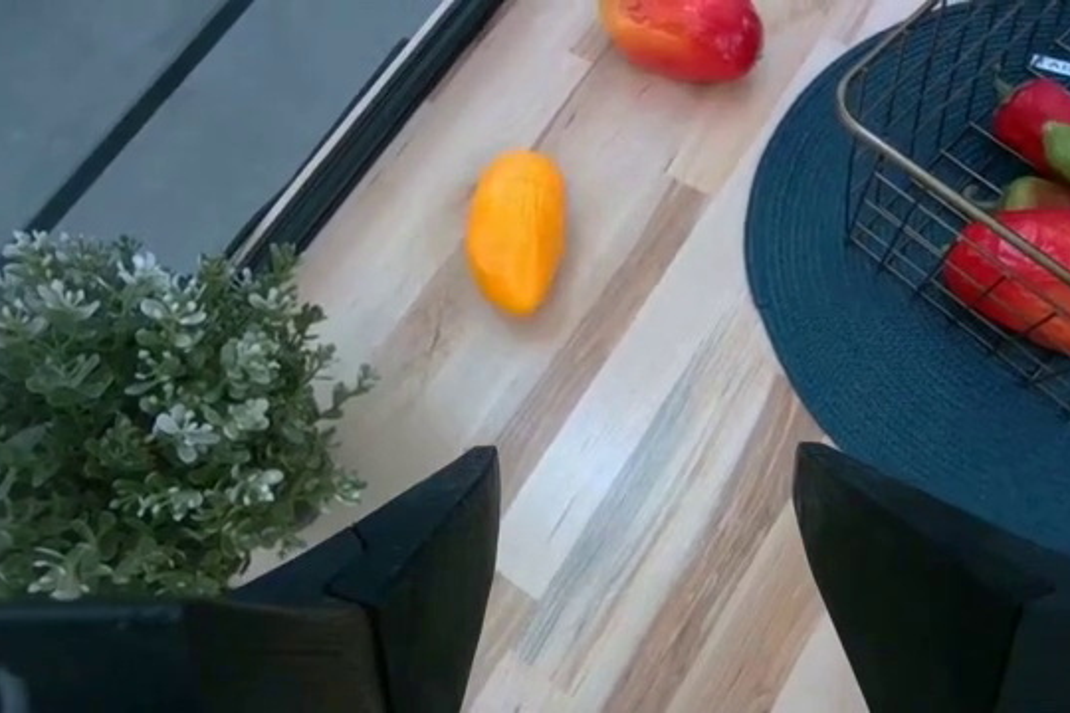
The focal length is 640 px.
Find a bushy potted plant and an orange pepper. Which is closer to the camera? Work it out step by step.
Bushy potted plant: pixel (141, 464), depth ≈ 22.5 cm
Orange pepper: pixel (516, 220), depth ≈ 38.0 cm
Compare the depths: 22.5 < 38.0
Answer: bushy potted plant
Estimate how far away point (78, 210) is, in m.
1.602
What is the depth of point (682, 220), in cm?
42.1
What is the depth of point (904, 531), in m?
0.074
